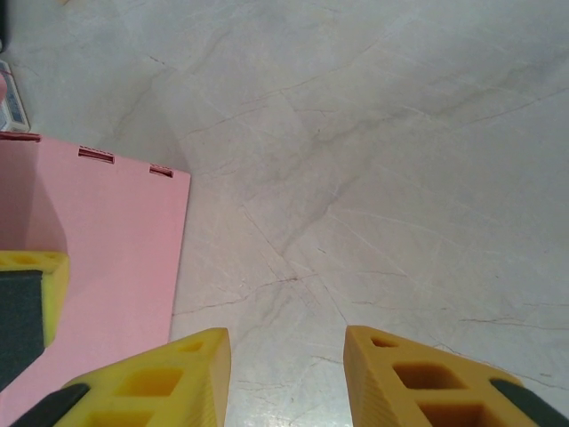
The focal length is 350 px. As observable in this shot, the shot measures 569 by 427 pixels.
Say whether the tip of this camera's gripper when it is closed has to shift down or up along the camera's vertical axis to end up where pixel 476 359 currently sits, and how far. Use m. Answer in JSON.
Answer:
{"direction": "down", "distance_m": 0.034}

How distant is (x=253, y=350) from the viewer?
0.214m

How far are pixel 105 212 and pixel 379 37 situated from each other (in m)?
0.178

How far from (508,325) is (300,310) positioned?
4.06 inches

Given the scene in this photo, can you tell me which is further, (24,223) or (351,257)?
(351,257)

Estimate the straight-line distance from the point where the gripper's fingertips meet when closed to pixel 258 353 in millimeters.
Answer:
130

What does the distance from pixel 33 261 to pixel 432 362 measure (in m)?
0.149

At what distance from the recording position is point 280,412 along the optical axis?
203mm

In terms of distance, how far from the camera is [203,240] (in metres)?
0.236

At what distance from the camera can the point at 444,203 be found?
0.577 ft

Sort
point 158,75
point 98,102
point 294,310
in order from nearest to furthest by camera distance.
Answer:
point 294,310 < point 158,75 < point 98,102

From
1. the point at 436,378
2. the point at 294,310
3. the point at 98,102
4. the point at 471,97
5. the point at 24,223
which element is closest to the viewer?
the point at 436,378

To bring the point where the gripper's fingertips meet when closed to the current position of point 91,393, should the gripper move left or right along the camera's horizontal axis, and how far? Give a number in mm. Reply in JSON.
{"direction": "left", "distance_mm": 35}

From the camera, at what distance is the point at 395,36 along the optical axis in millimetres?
193

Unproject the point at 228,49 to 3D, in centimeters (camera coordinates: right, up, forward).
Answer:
(-3.6, 11.4, 24.1)

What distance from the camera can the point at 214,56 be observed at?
24.5 centimetres

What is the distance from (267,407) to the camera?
8.14 inches

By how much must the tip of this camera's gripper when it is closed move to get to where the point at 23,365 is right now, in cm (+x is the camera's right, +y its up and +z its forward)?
(-10.0, -2.2, 3.9)

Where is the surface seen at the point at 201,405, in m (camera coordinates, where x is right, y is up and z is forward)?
(-0.015, -0.036, 0.066)

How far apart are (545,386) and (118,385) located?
6.97 inches

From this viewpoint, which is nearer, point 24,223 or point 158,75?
point 24,223

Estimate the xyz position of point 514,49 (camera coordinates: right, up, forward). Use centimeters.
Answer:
(11.4, 8.0, 16.8)

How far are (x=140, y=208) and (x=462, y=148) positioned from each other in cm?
17.7

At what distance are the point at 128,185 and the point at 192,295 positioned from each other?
87 millimetres

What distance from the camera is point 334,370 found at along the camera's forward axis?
19.2 cm

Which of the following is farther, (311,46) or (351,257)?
(311,46)

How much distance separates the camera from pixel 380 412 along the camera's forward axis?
2.44 inches
